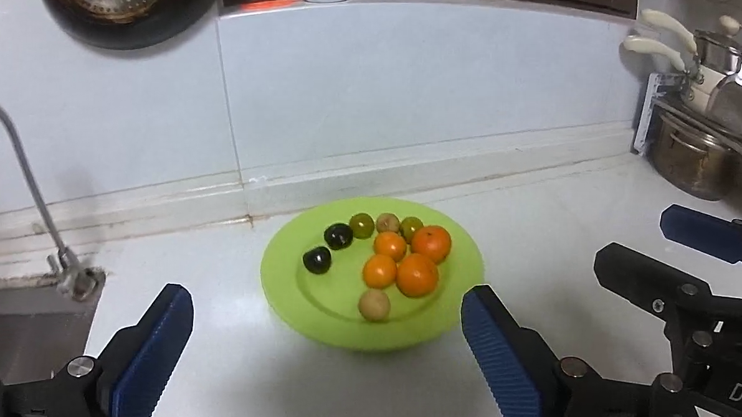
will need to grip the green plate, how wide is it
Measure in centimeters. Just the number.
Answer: 21
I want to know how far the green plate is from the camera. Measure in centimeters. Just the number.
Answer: 34
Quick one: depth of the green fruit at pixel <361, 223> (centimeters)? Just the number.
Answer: 41
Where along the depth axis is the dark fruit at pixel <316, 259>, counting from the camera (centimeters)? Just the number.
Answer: 37
